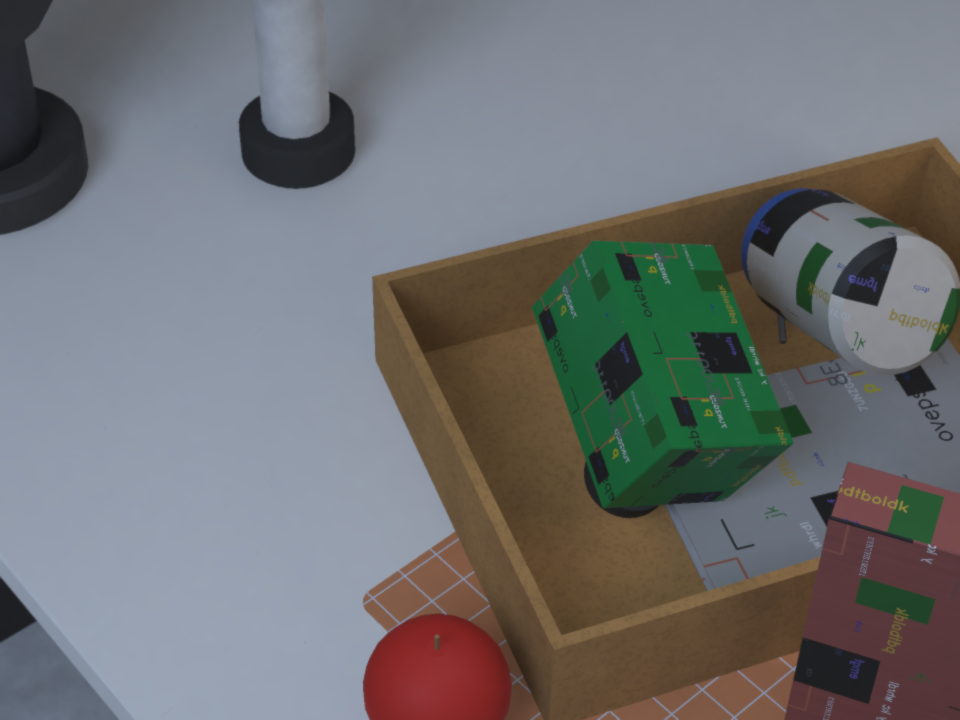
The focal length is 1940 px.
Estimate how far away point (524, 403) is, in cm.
123.2
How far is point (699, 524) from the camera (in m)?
1.148
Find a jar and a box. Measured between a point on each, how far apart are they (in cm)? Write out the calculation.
Jar: pixel (852, 279), depth ≈ 113.5 cm
Box: pixel (659, 374), depth ≈ 107.8 cm
Difference across the image ≈ 13.0 cm
Depth difference = 113.5 − 107.8 = 5.7 cm
Total distance = √(difference across the image² + depth difference²) = √(13.0² + 5.7²) = 14.2 cm
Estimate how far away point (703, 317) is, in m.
1.121
